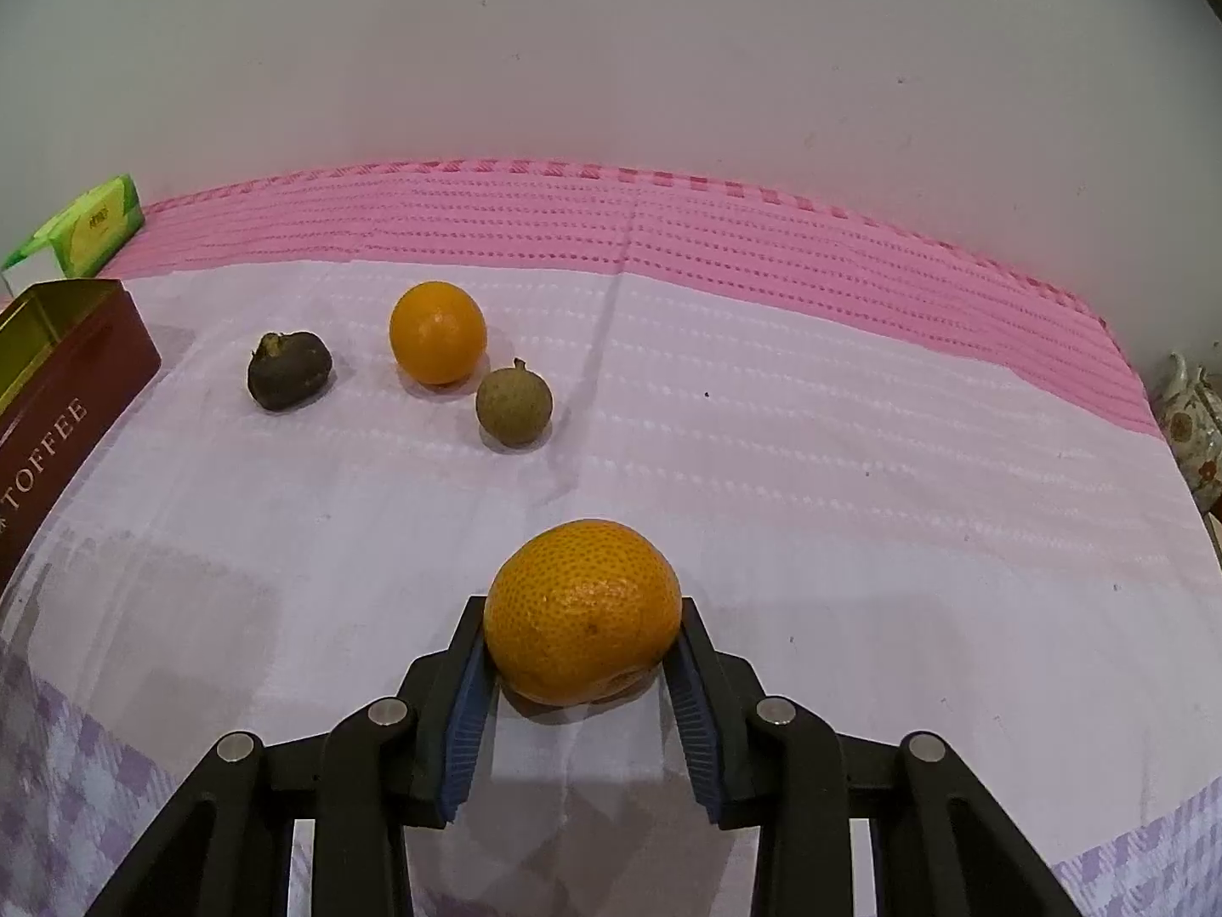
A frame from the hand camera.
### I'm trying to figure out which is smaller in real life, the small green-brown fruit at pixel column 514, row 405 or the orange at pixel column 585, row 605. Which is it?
the small green-brown fruit

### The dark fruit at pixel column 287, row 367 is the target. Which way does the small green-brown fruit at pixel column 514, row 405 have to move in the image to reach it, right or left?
left

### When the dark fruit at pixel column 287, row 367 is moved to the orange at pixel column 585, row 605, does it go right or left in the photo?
right

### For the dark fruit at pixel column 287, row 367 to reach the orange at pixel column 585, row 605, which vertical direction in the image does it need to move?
down

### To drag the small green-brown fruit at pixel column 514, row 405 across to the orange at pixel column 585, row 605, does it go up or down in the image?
down

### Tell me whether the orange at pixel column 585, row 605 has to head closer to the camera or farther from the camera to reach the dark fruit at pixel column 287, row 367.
farther

